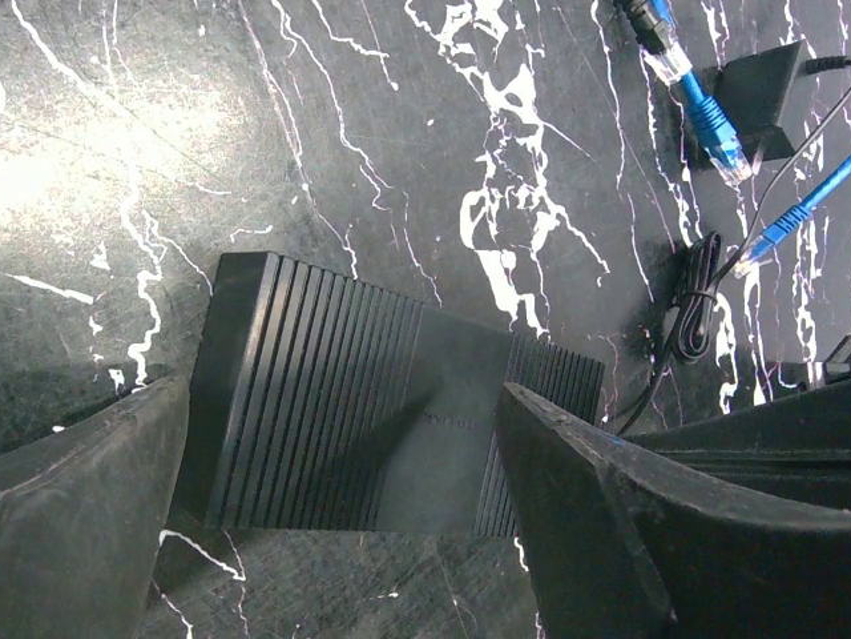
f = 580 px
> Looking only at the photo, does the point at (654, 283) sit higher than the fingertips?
yes
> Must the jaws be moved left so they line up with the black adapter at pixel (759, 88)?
no
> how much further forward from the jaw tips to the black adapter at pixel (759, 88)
approximately 181 mm
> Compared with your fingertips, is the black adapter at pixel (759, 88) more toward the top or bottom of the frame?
top
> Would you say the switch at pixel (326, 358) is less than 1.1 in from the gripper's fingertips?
yes
